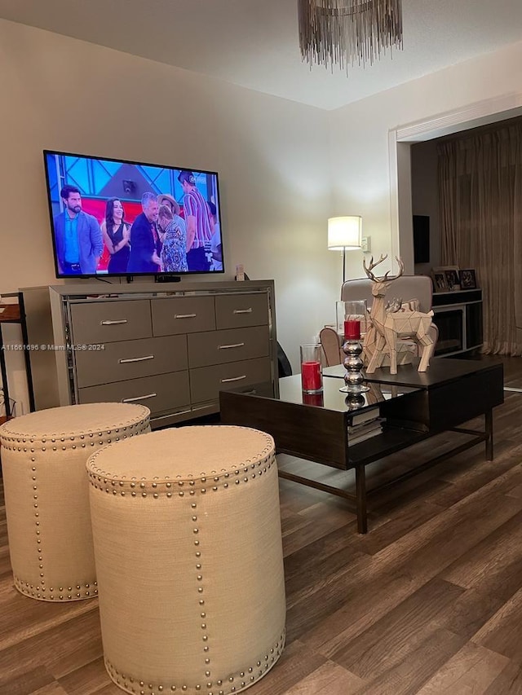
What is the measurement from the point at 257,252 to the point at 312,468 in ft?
7.81

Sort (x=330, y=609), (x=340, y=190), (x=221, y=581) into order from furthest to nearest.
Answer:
(x=340, y=190) > (x=330, y=609) > (x=221, y=581)

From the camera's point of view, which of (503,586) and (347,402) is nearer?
(503,586)

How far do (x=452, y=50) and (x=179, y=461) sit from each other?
390 cm

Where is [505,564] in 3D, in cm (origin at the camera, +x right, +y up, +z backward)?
(75, -67, -169)

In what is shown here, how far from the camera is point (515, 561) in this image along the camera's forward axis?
1696 mm

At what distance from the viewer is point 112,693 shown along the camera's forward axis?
4.00 feet

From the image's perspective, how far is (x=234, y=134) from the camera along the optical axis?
435 cm

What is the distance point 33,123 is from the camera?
3.28 meters

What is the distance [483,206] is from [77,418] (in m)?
5.69

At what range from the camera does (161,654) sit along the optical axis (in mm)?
1162

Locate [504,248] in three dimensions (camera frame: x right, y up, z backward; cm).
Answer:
(268, 110, -601)

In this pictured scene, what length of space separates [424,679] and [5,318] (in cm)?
254

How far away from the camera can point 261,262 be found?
4.57 meters

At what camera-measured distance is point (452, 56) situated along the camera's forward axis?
13.1 ft

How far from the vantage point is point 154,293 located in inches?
128

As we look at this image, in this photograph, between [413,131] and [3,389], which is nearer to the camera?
[3,389]

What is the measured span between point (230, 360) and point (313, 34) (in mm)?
1978

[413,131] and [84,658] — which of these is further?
[413,131]

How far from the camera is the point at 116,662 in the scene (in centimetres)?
123

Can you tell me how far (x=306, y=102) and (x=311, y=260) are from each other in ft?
4.55

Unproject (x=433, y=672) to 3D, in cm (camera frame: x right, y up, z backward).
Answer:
(39, -74, -124)

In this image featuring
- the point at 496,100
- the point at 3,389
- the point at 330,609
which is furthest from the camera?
the point at 496,100
